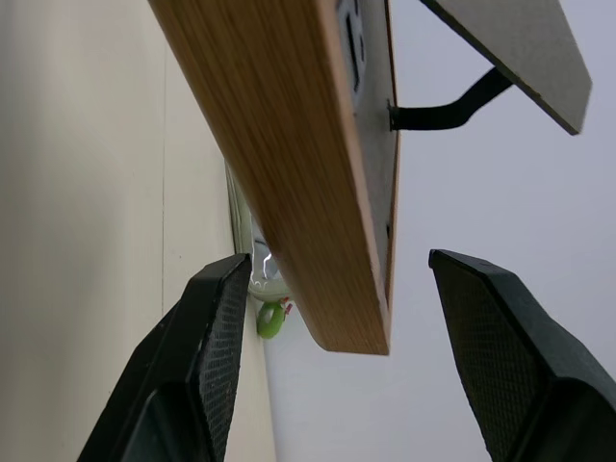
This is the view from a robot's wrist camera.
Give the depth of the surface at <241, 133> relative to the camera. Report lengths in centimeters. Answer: 7.4 cm, roughly.
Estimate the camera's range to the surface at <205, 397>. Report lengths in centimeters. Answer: I'd say 6.2 cm.
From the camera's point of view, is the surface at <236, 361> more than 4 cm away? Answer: Yes.
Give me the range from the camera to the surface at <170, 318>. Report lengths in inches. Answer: Roughly 2.7 in.
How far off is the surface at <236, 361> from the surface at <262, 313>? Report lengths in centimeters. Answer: Close to 50.4 cm.
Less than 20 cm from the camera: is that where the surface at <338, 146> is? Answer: Yes.
